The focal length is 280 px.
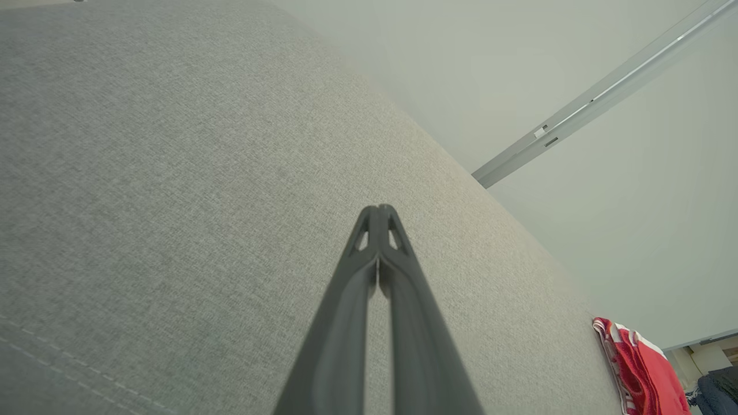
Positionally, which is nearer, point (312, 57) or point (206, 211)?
point (206, 211)

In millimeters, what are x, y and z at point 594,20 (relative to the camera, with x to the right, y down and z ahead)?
(476, -379, 562)

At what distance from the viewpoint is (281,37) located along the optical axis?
1.145 ft

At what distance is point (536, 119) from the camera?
0.708 m

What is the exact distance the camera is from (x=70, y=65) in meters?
0.164

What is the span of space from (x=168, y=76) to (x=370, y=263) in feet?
0.741

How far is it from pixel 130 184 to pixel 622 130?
94.3 centimetres

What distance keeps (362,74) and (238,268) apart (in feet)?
1.214

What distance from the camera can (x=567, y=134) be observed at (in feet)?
2.326

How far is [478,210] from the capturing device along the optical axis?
0.415m

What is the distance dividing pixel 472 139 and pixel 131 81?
2.461 ft

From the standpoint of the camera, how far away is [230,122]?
216mm

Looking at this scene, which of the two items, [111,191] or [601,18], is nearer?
[111,191]

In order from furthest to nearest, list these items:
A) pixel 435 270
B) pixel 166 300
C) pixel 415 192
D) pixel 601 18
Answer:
pixel 601 18
pixel 415 192
pixel 435 270
pixel 166 300

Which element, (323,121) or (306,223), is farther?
(323,121)

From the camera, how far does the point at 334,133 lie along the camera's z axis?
0.944ft

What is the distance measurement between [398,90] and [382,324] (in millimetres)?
667

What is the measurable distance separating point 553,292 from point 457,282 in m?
0.251

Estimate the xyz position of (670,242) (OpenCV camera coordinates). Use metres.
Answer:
(0.919, 0.131, 0.806)

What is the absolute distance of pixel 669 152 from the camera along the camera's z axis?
671 millimetres

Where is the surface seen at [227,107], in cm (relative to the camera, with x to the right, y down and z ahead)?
(-11.3, -7.4, 22.2)

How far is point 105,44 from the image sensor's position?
0.620ft

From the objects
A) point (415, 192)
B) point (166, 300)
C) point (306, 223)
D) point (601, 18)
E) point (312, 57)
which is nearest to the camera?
point (166, 300)
